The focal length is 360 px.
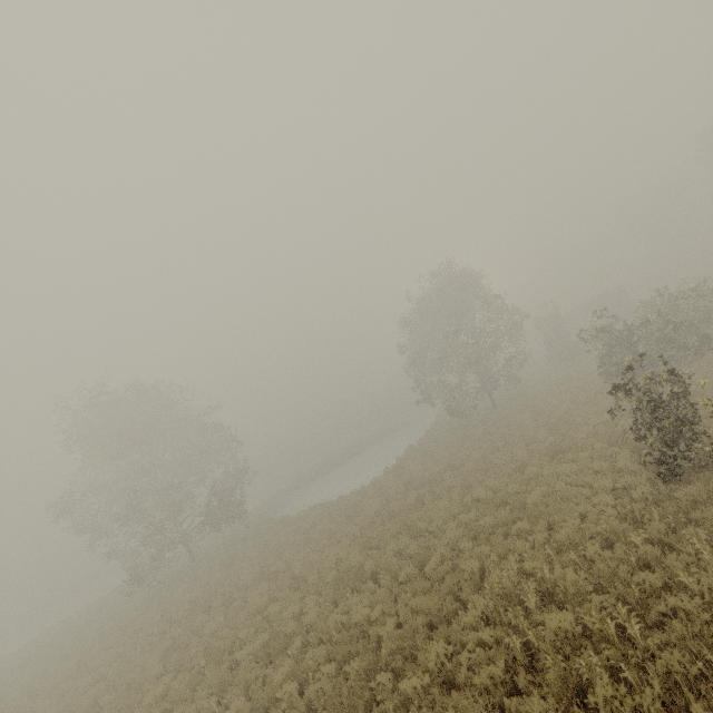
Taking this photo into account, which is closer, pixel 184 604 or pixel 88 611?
pixel 184 604

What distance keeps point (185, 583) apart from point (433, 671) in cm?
2607

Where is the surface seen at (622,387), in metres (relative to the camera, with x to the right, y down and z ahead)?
(8.20, 0.95, 11.01)

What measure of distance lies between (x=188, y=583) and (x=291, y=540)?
363 inches

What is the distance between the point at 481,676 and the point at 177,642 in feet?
51.8

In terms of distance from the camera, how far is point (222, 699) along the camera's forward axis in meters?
10.1

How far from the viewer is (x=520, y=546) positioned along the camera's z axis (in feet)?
33.1

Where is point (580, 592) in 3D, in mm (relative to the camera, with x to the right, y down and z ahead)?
(4811, 5050, 7641)

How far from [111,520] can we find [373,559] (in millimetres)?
26403

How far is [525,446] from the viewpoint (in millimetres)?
18812

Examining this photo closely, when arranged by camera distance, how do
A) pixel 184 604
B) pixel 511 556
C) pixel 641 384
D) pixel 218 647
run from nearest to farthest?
pixel 511 556 → pixel 641 384 → pixel 218 647 → pixel 184 604

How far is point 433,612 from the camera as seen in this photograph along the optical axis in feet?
29.9

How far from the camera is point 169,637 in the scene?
1625cm

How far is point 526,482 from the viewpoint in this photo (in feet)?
46.6

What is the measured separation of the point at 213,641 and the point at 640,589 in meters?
14.2

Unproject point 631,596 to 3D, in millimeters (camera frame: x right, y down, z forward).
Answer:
(5112, 4469, 6637)

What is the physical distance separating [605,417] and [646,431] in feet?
24.6

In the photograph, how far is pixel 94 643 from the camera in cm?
2194

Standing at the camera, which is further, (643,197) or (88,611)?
(643,197)

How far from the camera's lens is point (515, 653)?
22.7ft

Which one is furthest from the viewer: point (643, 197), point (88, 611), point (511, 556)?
point (643, 197)
